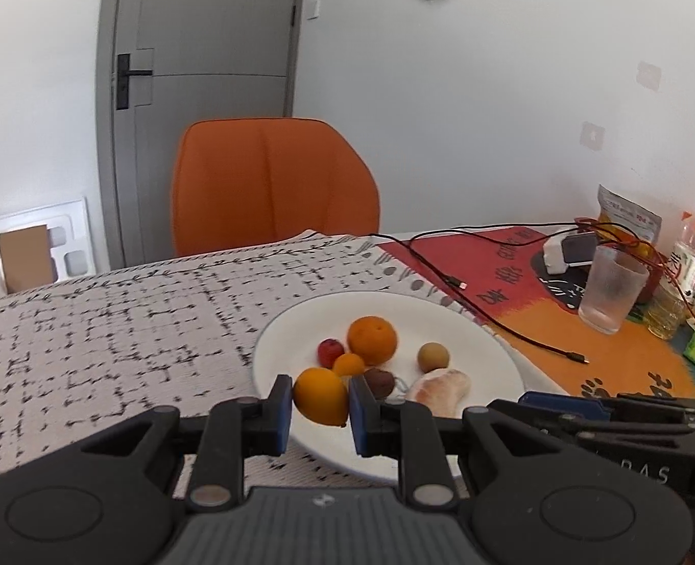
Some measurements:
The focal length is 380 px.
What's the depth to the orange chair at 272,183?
around 0.775m
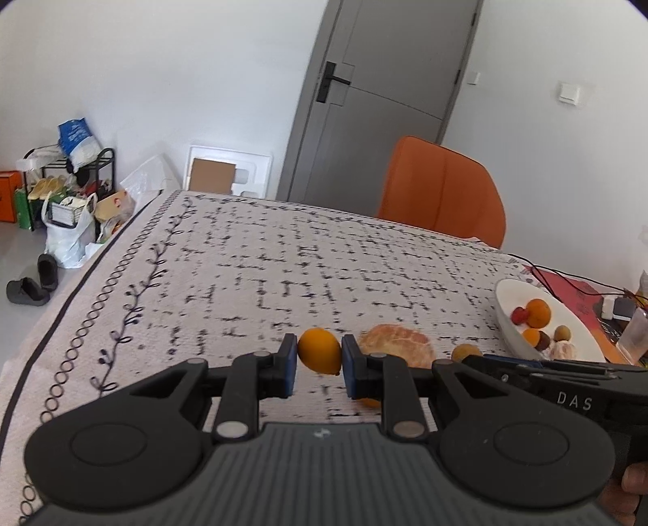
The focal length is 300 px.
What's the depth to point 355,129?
around 1.509m
